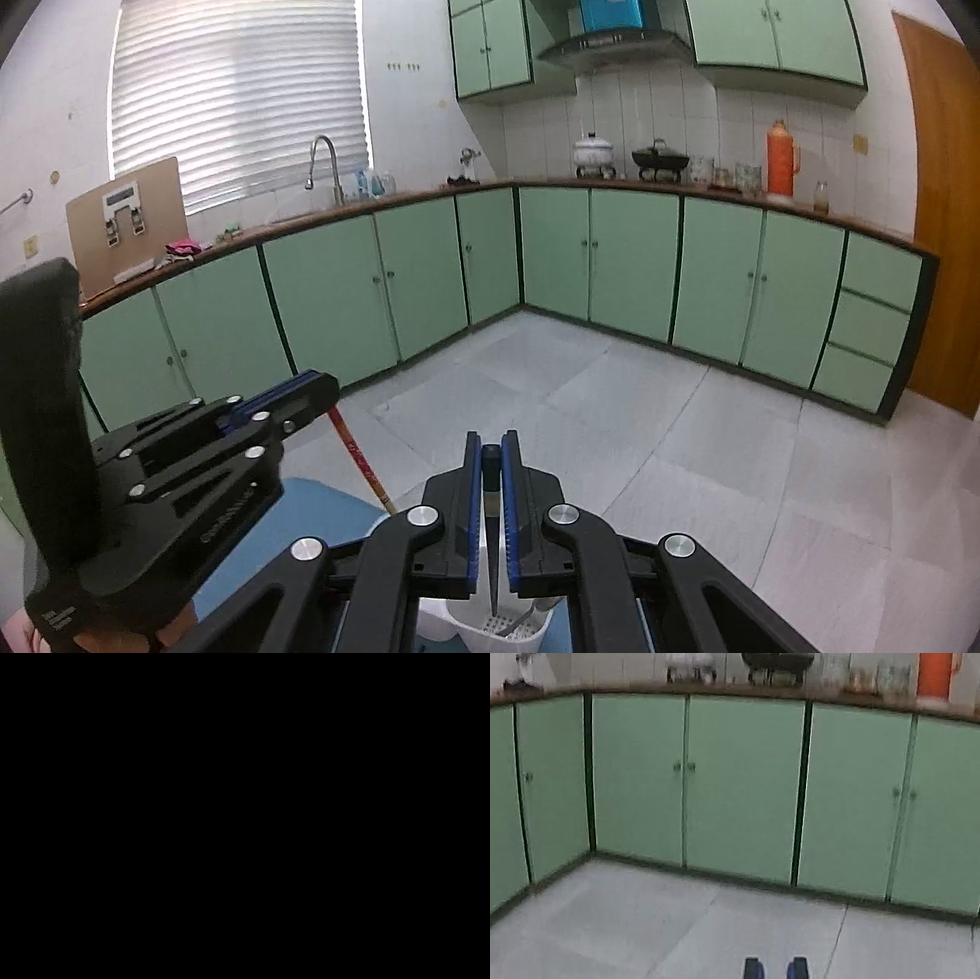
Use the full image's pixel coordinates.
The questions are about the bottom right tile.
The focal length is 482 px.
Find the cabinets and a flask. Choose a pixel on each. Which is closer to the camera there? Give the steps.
Cabinets: pixel (740, 792), depth ≈ 178.2 cm
Flask: pixel (940, 655), depth ≈ 147.4 cm
Compare the depths: 147.4 < 178.2
Answer: flask
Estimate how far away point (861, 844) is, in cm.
172.2
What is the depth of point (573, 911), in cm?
164.4
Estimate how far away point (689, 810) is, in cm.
187.3
